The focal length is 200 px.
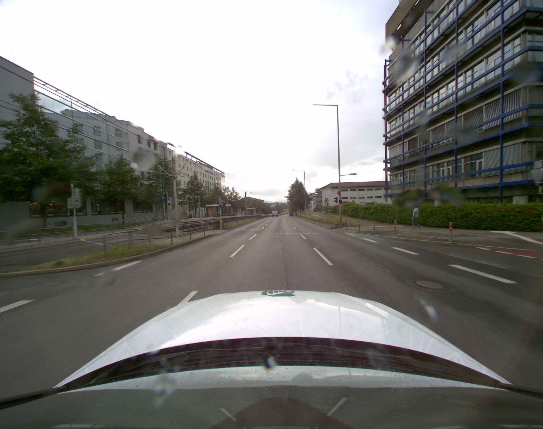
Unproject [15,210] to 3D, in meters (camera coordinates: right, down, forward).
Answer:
(-35.46, -0.33, 27.72)

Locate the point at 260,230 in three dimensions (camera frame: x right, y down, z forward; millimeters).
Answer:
(-1352, 1487, 18210)

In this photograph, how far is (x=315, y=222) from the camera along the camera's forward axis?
92.6 ft

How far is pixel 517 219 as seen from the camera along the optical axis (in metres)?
12.1

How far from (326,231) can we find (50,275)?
577 inches

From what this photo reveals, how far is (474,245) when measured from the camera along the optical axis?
889cm

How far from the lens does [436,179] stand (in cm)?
2231

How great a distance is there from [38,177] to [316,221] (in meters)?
32.9

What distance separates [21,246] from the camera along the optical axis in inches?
456

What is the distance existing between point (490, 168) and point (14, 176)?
46300 mm

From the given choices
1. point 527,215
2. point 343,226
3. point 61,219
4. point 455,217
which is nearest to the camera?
point 527,215

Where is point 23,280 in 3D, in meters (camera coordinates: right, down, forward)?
(-6.42, 1.69, 5.19)

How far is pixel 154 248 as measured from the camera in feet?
26.9

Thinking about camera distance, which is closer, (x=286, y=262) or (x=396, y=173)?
(x=286, y=262)

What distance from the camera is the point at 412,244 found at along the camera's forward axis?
362 inches

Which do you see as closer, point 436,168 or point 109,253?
point 109,253

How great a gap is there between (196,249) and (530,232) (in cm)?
1717

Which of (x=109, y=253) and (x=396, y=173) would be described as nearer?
(x=109, y=253)

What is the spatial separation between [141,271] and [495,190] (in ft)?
80.2

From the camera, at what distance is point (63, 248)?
10643 mm

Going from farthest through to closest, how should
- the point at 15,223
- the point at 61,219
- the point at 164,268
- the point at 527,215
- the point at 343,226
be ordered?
the point at 61,219, the point at 15,223, the point at 343,226, the point at 527,215, the point at 164,268

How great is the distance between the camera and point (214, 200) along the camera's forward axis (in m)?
74.0

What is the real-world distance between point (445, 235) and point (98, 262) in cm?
1554
